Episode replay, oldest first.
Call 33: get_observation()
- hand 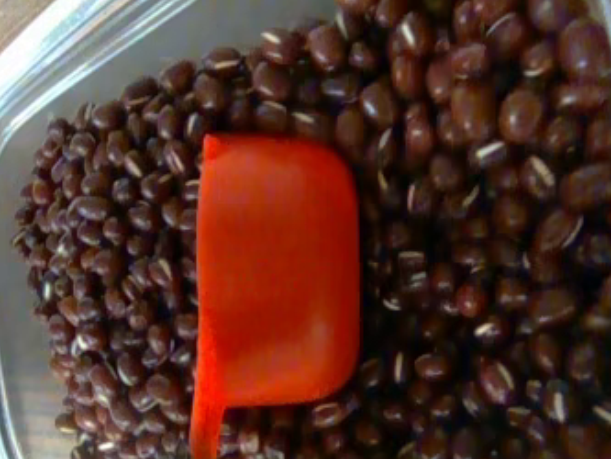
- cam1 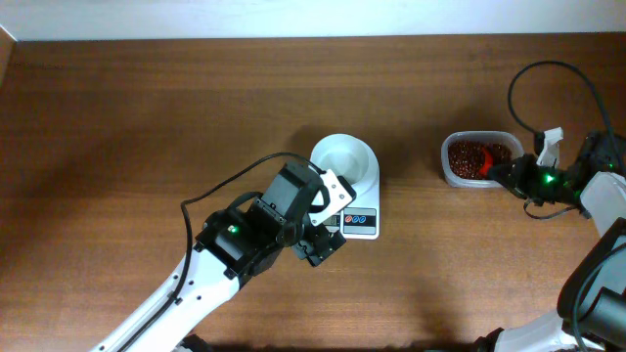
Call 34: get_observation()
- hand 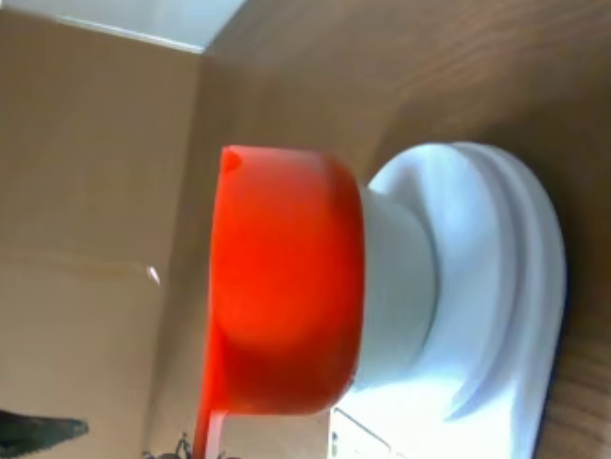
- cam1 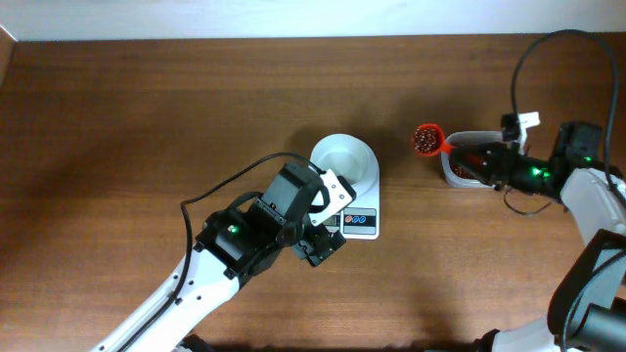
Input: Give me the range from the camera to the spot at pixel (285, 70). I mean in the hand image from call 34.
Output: It's 0.659 meters away.
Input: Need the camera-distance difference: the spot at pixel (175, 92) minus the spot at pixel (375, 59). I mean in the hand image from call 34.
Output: Around 0.603 meters, I think.
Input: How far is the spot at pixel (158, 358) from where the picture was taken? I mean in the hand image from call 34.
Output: I'd estimate 1.021 meters.
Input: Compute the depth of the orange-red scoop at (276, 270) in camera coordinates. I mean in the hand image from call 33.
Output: The depth is 0.100 meters.
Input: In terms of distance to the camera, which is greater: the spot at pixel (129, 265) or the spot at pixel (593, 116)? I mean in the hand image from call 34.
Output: I think the spot at pixel (129, 265).
